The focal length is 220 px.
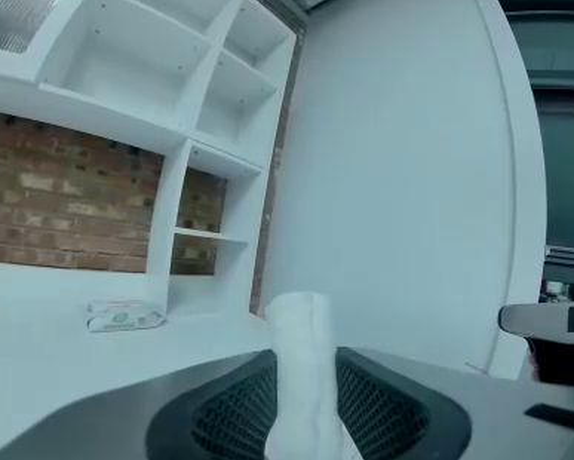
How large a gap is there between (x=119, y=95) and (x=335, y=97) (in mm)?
912

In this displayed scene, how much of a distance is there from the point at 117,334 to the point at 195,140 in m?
0.520

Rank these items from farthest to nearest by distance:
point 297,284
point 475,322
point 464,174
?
point 297,284
point 464,174
point 475,322

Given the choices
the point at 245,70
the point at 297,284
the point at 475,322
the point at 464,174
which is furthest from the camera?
the point at 297,284

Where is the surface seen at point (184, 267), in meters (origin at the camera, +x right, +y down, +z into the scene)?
(-0.420, 0.151, 0.867)

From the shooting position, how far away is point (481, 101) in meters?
0.564

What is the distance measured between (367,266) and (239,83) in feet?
2.715

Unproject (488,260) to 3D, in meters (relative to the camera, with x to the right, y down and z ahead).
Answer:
(0.595, 0.082, 0.515)

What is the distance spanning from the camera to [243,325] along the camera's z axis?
608 mm

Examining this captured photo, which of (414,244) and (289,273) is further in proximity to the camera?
(289,273)

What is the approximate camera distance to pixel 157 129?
1.738 ft

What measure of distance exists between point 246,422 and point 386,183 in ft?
2.778

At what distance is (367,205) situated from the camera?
2.703 feet

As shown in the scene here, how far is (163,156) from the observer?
780 millimetres

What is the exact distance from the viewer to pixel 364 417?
0.251 feet

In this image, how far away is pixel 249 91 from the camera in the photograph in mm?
794

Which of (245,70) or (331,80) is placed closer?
(245,70)

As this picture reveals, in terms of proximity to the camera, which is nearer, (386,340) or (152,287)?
(152,287)

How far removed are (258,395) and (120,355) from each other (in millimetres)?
425

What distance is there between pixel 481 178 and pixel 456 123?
0.723ft

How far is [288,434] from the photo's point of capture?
0.088 metres

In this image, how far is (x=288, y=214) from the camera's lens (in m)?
1.098

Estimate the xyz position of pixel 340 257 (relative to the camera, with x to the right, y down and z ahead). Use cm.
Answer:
(21.3, 10.9, 86.9)
